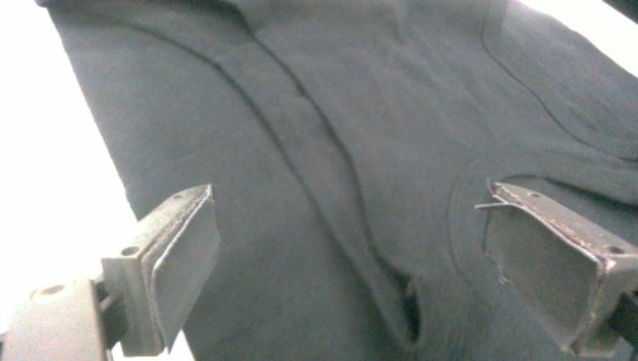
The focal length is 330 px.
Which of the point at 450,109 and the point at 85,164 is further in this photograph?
the point at 450,109

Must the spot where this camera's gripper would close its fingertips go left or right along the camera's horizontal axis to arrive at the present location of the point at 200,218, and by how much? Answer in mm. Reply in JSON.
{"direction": "left", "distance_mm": 40}

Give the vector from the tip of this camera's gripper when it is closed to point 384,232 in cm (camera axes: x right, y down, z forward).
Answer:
(2.0, 1.6, 3.5)

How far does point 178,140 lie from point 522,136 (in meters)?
0.208

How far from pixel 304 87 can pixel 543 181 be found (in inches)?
6.09

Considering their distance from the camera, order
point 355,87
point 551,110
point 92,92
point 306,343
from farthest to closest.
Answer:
point 551,110 > point 355,87 > point 92,92 > point 306,343

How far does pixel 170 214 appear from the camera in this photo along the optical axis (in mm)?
78

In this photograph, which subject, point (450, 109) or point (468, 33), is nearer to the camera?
point (450, 109)

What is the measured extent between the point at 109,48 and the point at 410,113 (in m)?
0.168

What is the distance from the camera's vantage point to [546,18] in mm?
312

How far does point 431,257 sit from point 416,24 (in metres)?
0.184

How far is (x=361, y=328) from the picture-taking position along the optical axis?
0.424 ft

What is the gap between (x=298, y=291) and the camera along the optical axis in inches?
5.12

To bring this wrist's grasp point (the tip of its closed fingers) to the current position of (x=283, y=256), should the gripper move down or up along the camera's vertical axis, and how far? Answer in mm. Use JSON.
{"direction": "down", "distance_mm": 24}

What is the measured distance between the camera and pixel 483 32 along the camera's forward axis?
268mm

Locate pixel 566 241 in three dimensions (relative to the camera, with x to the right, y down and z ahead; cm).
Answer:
(5.1, 1.3, 6.7)

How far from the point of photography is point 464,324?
0.141 metres

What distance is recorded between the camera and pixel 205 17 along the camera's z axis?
0.640 feet

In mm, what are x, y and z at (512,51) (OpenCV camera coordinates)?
(159, -106, 266)

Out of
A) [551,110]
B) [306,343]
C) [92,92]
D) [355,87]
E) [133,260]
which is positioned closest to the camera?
[133,260]

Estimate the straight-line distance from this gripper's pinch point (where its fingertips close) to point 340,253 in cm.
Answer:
3.6

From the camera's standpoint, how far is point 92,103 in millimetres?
149

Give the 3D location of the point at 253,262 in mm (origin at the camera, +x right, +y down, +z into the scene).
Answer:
(-26, 33, 130)

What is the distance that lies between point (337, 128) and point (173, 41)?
0.342 feet

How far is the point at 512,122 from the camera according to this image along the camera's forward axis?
0.712ft

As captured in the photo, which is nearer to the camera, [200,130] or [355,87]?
[200,130]

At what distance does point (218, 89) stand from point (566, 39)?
0.322 metres
